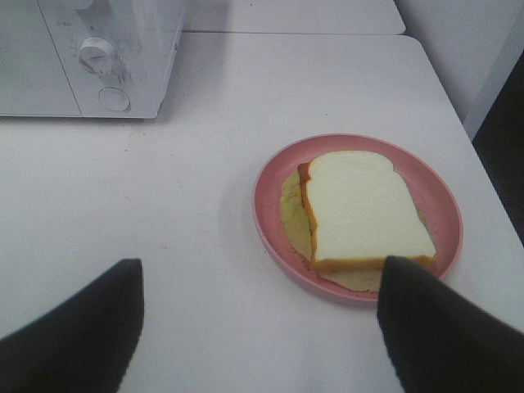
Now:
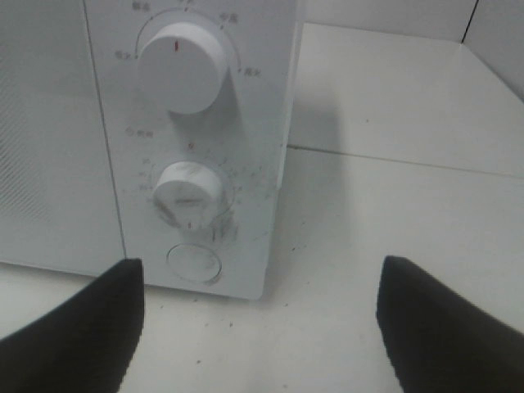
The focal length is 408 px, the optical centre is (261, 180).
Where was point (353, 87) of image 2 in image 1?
out of view
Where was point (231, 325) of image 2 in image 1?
[144, 133]
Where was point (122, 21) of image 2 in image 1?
out of view
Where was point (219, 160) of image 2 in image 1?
[108, 34]
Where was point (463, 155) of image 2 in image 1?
[316, 24]
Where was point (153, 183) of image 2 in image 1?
[78, 51]
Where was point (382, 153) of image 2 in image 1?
[257, 29]
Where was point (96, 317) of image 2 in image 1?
on the gripper
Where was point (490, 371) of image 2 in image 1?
on the gripper
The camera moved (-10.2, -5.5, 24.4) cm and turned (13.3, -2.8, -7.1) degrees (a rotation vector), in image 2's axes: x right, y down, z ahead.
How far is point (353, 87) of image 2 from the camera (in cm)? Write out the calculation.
In image 1: out of view, so can't triangulate
Depth ≈ 68.7 cm
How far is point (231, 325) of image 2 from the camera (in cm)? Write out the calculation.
In image 1: (144, 133)
Lens distortion: small
Without the rotation = (144, 133) rotated by (-13.3, 2.8, 7.1) degrees = (166, 215)
Parallax in y = 215 - 325 = -110 px
Pixels from centre = 215 - 180 = 35 px
Depth = (focal length * move down - pixels from centre * move ahead) / parallax = (408 * (-5.5) - 35 * 24.4) / (-110) = (-2244 - 854) / (-110) = -3098 / (-110) = 28.2 cm
